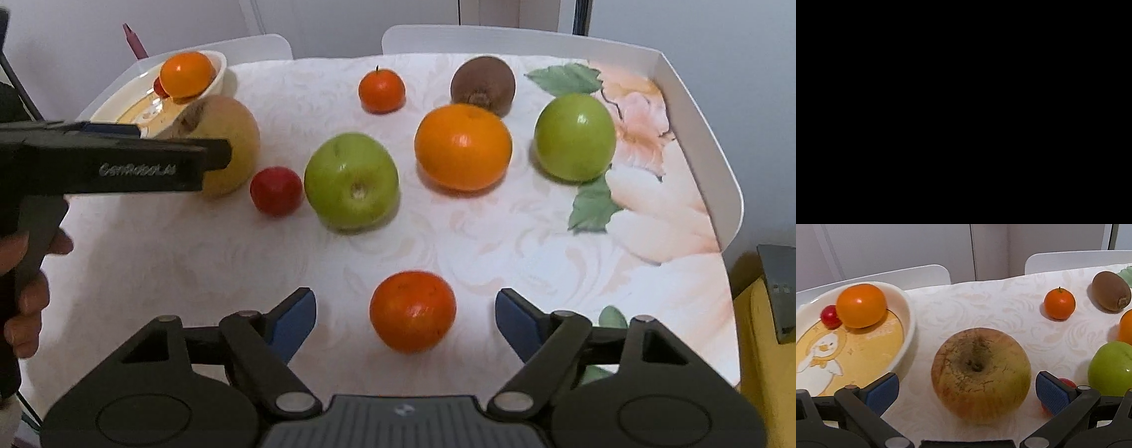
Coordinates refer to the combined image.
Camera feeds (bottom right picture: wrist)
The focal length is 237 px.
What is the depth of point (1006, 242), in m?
1.188
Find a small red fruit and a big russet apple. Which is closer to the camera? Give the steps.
Small red fruit: pixel (830, 316), depth ≈ 26.2 cm
Big russet apple: pixel (980, 375), depth ≈ 14.5 cm
Depths: 14.5 < 26.2
Closer to the camera: big russet apple
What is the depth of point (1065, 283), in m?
0.302
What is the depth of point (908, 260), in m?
1.203
